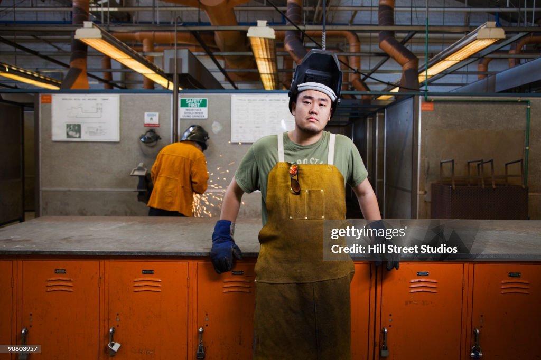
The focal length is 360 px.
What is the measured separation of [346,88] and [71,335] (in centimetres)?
899

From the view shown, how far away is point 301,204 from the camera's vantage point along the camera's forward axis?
5.23 ft

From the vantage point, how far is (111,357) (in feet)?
6.73

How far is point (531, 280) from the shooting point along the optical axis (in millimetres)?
2008

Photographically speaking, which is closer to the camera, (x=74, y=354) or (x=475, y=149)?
(x=74, y=354)

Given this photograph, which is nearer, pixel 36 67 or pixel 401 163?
pixel 401 163

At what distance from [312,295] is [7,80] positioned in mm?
10392

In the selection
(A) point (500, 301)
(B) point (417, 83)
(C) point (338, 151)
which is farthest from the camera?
(B) point (417, 83)

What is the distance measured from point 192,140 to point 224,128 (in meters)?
0.56

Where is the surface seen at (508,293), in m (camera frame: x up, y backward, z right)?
(-0.63, -2.02, 1.32)

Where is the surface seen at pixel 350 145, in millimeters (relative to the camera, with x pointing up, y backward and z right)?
(166, -1740, 381)

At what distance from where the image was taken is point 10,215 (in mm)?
6301

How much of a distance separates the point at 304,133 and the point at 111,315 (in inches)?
58.6

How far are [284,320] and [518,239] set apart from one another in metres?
1.67

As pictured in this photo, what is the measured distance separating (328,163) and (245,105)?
2.77m

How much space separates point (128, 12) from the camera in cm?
912

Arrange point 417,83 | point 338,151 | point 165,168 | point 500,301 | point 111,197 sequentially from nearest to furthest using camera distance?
point 338,151 → point 500,301 → point 165,168 → point 111,197 → point 417,83

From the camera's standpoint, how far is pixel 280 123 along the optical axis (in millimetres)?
4219

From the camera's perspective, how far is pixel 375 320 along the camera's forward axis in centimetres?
205

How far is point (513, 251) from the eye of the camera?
2000 millimetres

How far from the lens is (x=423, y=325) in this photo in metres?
2.05

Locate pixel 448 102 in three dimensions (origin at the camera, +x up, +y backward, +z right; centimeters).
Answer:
(94, -440, 215)

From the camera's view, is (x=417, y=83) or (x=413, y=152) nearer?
(x=413, y=152)
